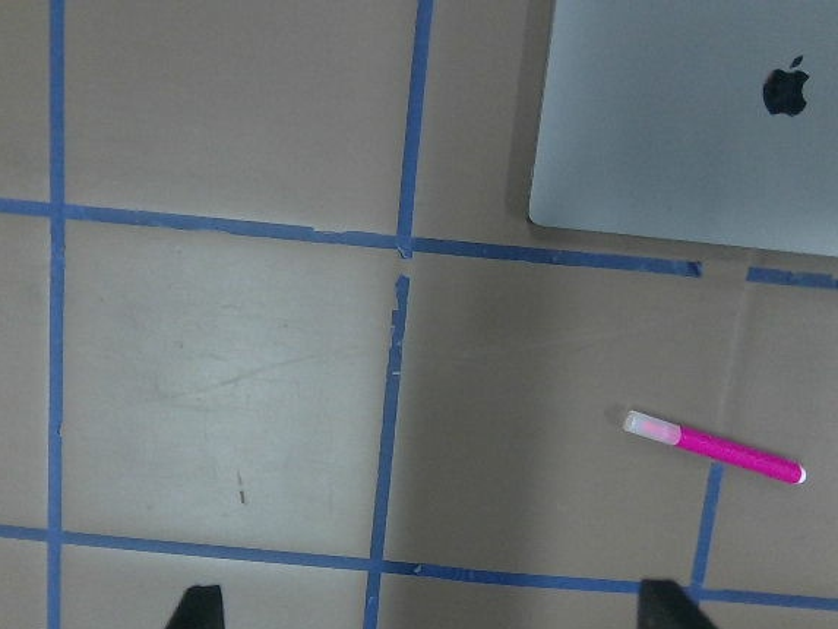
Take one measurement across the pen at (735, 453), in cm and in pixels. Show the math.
True size ≈ 14.0 cm
Edges: (626, 419), (806, 476)
Size in pixels = √((806 - 626)² + (476 - 419)²) = 189 px
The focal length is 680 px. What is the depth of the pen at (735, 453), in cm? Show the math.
Depth = focal length × true size / size in pixels = 680 × 14.0 / 189 = 50.4 cm
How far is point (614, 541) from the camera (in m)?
0.51
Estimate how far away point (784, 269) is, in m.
0.46
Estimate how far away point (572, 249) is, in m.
0.47
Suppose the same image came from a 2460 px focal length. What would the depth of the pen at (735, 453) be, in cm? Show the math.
Depth = focal length × true size / size in pixels = 2460 × 14.0 / 189 = 182.2 cm
